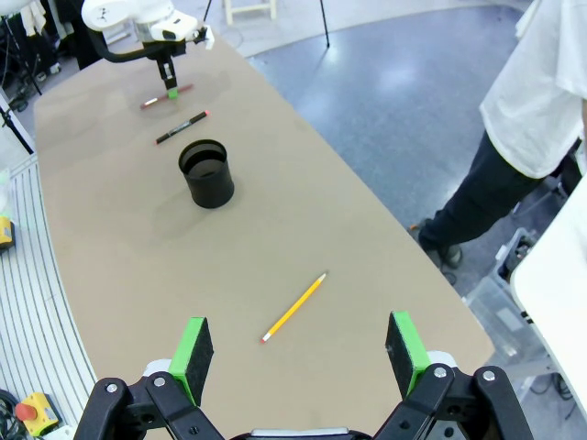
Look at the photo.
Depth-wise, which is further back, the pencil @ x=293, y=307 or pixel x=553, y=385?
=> Pixel x=553, y=385 is deeper.
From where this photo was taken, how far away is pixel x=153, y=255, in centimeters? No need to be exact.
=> About 55 cm from the camera.
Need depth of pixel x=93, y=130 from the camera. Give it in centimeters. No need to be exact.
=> Its depth is about 69 cm.
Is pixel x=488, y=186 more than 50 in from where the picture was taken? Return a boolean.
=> false
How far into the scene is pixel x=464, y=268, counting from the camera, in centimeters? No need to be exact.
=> The camera is 158 cm from pixel x=464, y=268.
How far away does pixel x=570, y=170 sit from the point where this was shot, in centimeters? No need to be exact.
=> It's roughly 143 cm from the lens.
